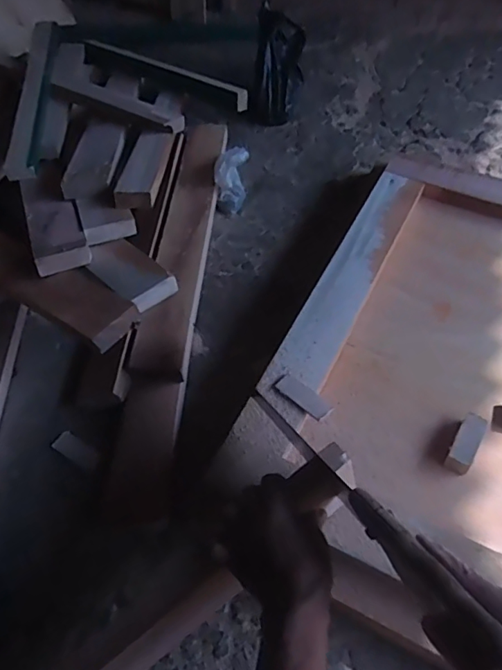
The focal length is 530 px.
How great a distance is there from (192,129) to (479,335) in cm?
73.8

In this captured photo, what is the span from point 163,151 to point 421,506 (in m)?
0.765

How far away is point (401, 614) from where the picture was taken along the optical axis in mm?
559

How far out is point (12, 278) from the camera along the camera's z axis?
0.805 metres

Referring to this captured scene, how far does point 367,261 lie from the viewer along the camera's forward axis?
2.758ft

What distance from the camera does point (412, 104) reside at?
49.57 inches

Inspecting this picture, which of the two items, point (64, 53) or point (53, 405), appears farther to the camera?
point (64, 53)

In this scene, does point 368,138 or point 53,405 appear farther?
point 368,138

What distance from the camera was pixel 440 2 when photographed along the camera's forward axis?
4.892 ft

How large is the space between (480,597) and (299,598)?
0.138 meters

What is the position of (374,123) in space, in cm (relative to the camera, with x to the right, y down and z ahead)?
(29.1, -49.9, 123.0)

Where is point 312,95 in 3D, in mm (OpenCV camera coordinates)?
(150, -579, 1264)

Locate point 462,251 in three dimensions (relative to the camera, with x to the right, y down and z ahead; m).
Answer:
(0.364, -0.145, 0.899)

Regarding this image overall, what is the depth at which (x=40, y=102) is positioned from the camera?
3.364ft

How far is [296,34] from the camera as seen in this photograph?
120.1 cm

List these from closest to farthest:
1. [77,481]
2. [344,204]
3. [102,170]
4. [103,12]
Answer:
1. [77,481]
2. [102,170]
3. [344,204]
4. [103,12]

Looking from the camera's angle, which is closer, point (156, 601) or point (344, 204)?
point (156, 601)

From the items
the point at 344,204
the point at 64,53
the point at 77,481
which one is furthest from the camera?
the point at 64,53

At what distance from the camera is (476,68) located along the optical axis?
1.357 metres

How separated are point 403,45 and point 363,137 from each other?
407mm

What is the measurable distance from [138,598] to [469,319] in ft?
2.011

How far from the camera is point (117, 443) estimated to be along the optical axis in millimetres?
736

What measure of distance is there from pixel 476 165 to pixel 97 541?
1.045m
